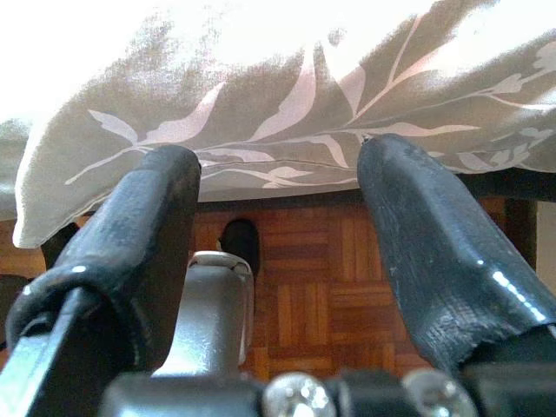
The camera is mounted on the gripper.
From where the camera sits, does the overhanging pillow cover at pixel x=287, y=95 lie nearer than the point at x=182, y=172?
No.
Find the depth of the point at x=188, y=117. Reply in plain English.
The point at x=188, y=117 sits about 0.158 m away.
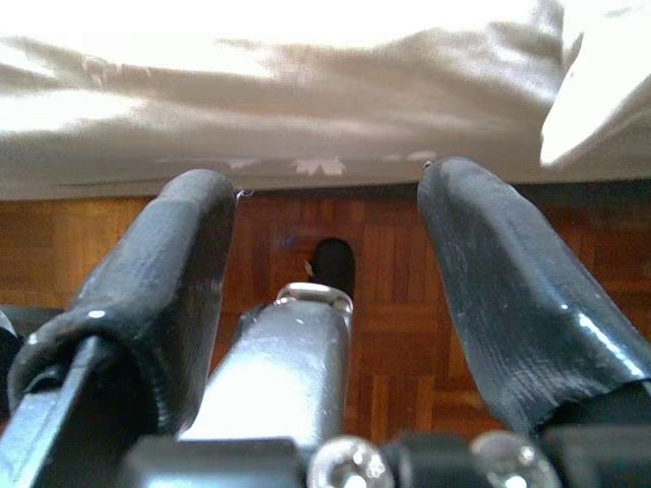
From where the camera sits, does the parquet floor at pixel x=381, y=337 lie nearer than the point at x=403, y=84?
No.
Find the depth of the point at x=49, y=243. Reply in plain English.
The point at x=49, y=243 sits about 0.728 m away.
